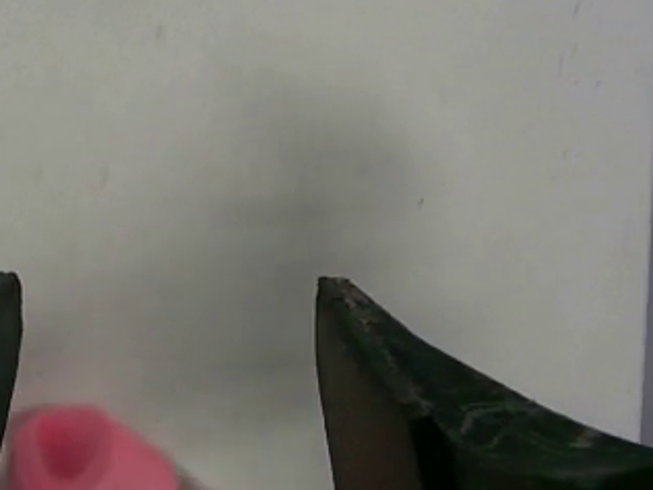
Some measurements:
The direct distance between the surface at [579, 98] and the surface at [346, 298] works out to 465 mm.
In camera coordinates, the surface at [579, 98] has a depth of 554 mm.
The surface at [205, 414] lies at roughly 296 mm from the camera.
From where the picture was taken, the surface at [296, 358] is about 336 mm away.
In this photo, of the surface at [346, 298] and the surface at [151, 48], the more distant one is the surface at [151, 48].
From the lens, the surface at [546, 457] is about 72 mm away.
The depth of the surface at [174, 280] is 277 mm.
